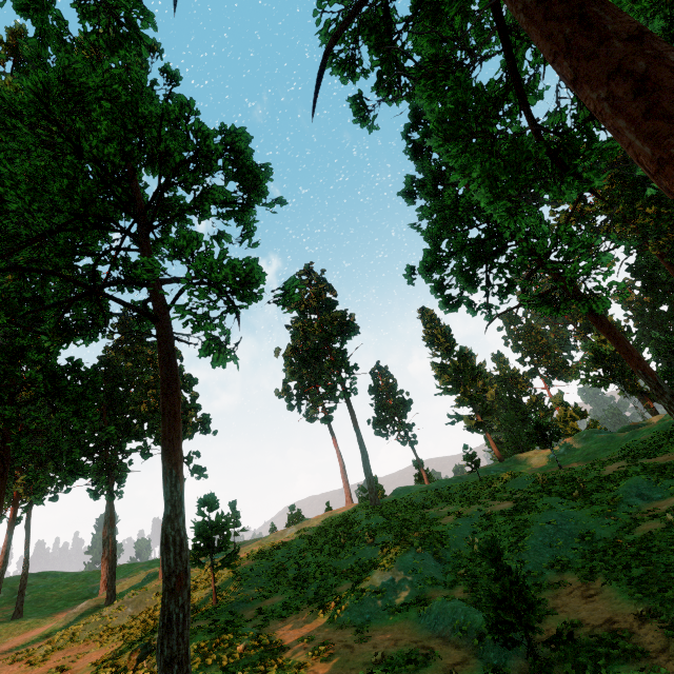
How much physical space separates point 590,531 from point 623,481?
5.19 metres

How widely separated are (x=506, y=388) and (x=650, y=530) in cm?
5253

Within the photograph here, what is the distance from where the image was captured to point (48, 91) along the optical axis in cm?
732

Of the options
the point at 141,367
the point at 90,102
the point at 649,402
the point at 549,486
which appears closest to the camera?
the point at 90,102

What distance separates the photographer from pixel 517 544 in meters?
16.9

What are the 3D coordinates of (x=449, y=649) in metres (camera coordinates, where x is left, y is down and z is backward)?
(-3.84, 10.68, -11.52)

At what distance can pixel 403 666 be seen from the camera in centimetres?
1091

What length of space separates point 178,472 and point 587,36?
9.55m

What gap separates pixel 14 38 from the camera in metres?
16.9

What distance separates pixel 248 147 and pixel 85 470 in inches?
786

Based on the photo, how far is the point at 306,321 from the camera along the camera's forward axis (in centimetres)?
4022

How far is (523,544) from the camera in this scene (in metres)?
16.7

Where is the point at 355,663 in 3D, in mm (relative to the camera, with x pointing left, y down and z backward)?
(-643, 11416, -11766)

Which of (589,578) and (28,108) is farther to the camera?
(589,578)

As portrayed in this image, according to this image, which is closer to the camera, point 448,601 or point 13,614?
point 448,601

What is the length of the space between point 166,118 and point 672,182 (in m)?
11.1

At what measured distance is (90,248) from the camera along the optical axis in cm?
1734

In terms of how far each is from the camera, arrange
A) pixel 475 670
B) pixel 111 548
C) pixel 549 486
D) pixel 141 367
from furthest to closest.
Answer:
pixel 141 367 > pixel 111 548 > pixel 549 486 > pixel 475 670

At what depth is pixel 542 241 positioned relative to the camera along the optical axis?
480 inches

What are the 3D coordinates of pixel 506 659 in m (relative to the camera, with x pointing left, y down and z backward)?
(-5.04, 9.62, -10.05)

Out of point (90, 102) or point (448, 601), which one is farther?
point (448, 601)

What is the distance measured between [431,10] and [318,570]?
1035 inches

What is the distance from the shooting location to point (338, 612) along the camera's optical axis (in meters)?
15.6
